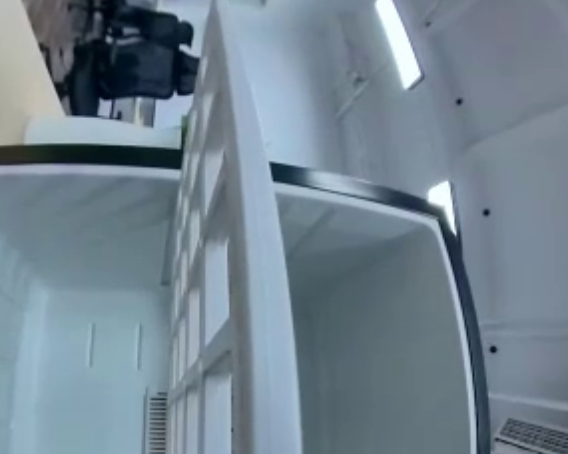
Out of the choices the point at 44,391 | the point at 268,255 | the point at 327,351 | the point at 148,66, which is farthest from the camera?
the point at 148,66

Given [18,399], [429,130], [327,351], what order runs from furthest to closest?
[429,130], [327,351], [18,399]

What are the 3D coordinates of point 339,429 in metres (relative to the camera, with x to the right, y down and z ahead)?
(0.083, 0.237, 0.324)

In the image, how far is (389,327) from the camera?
0.304 m

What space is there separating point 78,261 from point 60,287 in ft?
0.246

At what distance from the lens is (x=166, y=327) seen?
331 mm

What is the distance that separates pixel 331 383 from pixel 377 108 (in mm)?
3757

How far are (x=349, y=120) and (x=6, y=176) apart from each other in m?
4.199

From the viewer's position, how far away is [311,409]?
1.168ft

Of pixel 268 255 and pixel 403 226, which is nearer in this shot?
pixel 268 255

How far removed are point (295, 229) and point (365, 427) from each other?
0.225 meters

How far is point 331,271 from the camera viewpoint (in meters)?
0.356

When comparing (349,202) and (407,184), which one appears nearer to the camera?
(349,202)

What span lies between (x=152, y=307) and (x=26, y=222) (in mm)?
188

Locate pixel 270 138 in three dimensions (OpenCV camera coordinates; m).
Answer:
(-0.132, -1.001, 3.575)

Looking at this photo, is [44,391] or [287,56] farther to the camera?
[287,56]

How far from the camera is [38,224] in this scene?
0.199 metres

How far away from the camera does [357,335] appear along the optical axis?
0.341 m

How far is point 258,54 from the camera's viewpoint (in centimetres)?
393.5

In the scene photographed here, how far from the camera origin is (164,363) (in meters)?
0.308

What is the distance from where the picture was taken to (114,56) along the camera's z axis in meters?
1.781

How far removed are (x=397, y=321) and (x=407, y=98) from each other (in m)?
3.489

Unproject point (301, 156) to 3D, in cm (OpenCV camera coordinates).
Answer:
(21.4, -80.5, 367.2)
